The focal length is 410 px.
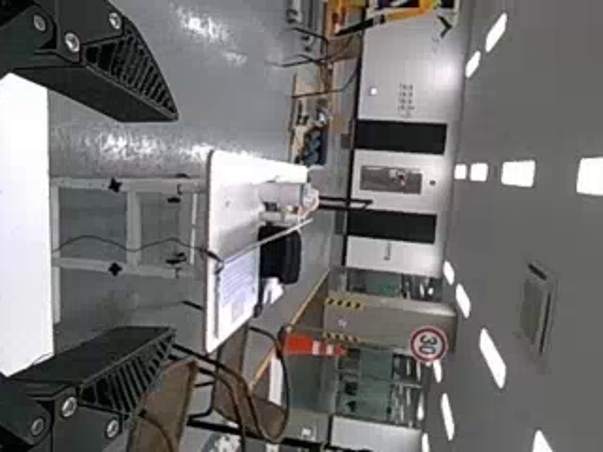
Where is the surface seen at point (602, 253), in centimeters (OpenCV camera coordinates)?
(211.5, 19.3, 274.8)

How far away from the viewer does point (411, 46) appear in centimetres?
890.7

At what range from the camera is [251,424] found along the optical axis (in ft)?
6.720

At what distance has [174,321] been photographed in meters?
2.431

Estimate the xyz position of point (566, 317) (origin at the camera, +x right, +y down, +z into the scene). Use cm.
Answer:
(216.4, 74.8, 321.1)

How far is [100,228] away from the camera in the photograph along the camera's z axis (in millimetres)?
1804

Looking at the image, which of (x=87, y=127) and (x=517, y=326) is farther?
(x=517, y=326)

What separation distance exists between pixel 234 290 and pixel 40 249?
33.43 inches

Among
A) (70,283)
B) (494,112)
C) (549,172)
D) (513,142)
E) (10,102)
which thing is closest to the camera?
(10,102)

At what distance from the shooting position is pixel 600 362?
2.675 meters

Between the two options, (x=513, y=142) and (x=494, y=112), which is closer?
(x=513, y=142)

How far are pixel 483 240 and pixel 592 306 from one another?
3.339m

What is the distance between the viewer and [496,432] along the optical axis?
4662 millimetres

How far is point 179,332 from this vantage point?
2.499 m

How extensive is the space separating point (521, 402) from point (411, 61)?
24.268 feet

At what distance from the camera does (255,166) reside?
4.947 ft

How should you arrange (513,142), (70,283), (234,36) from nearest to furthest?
(70,283) < (234,36) < (513,142)

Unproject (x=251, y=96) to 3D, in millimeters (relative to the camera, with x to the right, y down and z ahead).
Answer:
(-408, -1067, 3379)

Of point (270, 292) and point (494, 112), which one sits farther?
point (494, 112)

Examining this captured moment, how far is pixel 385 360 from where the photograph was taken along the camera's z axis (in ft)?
35.294

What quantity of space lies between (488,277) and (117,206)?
504.9 centimetres

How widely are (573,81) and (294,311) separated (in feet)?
13.946

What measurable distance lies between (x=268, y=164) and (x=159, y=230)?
91.5 centimetres
